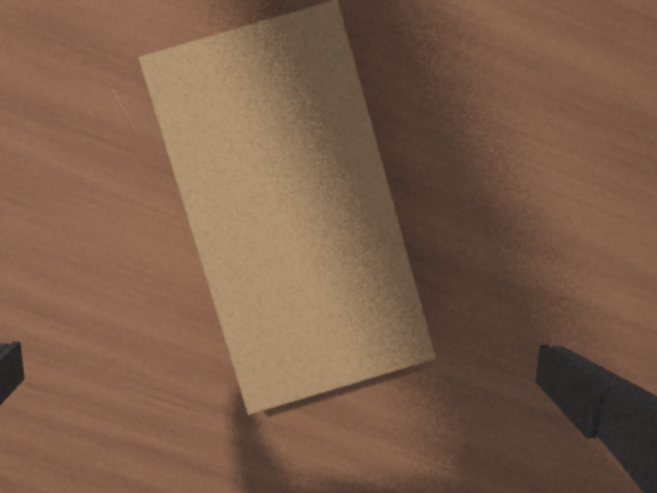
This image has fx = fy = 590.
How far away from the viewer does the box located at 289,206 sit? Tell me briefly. 9.0 in or so.
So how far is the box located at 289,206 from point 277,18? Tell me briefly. approx 2.8 in
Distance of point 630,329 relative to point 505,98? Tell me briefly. roughly 4.7 in
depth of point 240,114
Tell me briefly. Estimated at 8.8 in.
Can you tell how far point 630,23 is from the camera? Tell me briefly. Close to 10.6 in.
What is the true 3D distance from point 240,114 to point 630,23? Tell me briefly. Estimated: 7.0 in.
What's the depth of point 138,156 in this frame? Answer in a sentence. The depth is 9.7 in.
